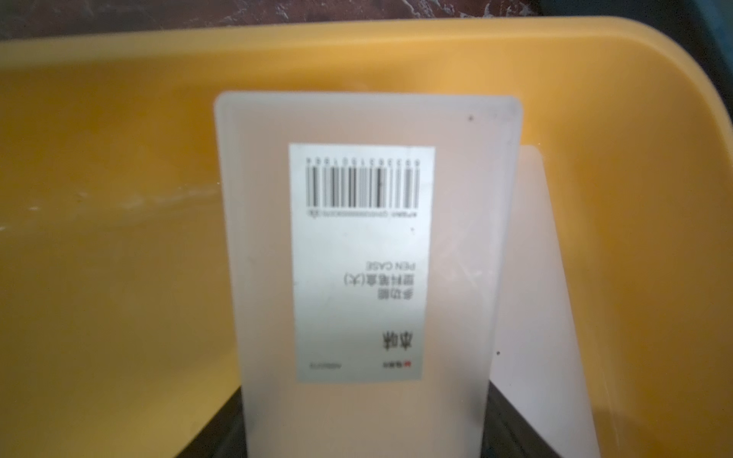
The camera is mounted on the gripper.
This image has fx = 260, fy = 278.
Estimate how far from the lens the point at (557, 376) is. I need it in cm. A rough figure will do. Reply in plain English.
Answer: Roughly 13 cm from the viewpoint.
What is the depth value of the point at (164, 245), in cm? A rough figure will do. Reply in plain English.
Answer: The point at (164, 245) sits about 12 cm away.
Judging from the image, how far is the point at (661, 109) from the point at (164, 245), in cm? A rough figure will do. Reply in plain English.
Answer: Close to 24 cm.
